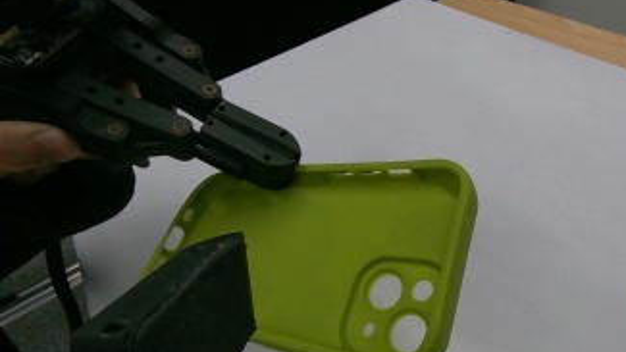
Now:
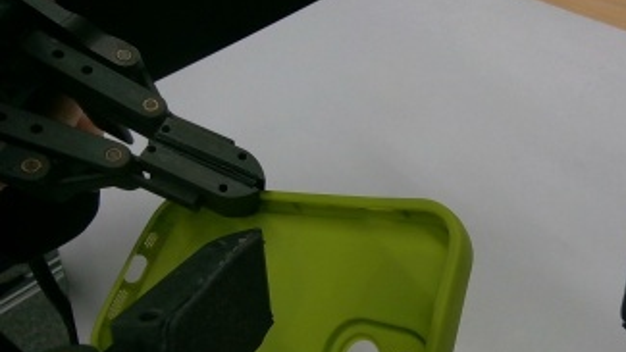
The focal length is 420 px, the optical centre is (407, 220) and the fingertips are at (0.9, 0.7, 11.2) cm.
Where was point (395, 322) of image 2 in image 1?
[415, 256]
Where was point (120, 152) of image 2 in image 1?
[184, 124]
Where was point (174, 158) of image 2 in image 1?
[228, 132]
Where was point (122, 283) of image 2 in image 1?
[162, 250]
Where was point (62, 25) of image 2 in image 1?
[144, 23]
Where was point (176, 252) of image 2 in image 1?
[211, 225]
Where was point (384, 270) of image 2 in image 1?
[404, 219]
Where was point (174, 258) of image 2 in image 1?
[209, 230]
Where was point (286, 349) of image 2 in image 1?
[320, 286]
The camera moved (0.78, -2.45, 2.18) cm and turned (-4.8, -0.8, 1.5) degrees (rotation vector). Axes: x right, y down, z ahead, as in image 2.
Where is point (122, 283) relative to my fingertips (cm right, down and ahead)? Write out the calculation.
In image 1: (162, 250)
Lens distortion: small
Corrected for the turn = (162, 250) rotated by (4.8, 0.8, -1.5) degrees = (171, 221)
Disparity in y = 221 - 283 = -62 px
Pixels from centre = 221 - 220 = 1 px
Depth = (focal length * move down - pixels from centre * move ahead) / disparity = (420 * (-2.45) - 1 * 2.18) / (-62) = (-1029 - 2.18) / (-62) = -1031.18 / (-62) = 16.6 cm
Right of the camera = (x - centre x) * depth / focal length = (122 - 407) * 16.6 / 420 = -11.3 cm
Down from the camera = (y - centre y) * depth / focal length = (283 - 220) * 16.6 / 420 = 2.5 cm
From the fingertips = (right, down, depth) - fingertips = (-11.3, 2.5, 16.6) - (0.9, 0.7, 11.2) = (-12.2, 1.8, 5.4) cm
Would the fingertips close on that exact spot? no
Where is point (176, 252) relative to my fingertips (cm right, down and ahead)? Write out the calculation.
In image 1: (211, 225)
Lens distortion: small
Corrected for the turn = (211, 225) rotated by (4.8, 0.8, -1.5) degrees = (217, 195)
Disparity in y = 195 - 252 = -57 px
Pixels from centre = 195 - 220 = -25 px
Depth = (focal length * move down - pixels from centre * move ahead) / disparity = (420 * (-2.45) - (-25) * 2.18) / (-57) = (-1029 - (-54.5)) / (-57) = -974.5 / (-57) = 17.1 cm
Right of the camera = (x - centre x) * depth / focal length = (176 - 407) * 17.1 / 420 = -9.4 cm
Down from the camera = (y - centre y) * depth / focal length = (252 - 220) * 17.1 / 420 = 1.3 cm
From the fingertips = (right, down, depth) - fingertips = (-9.4, 1.3, 17.1) - (0.9, 0.7, 11.2) = (-10.3, 0.6, 5.9) cm
Would the fingertips close on that exact spot? no
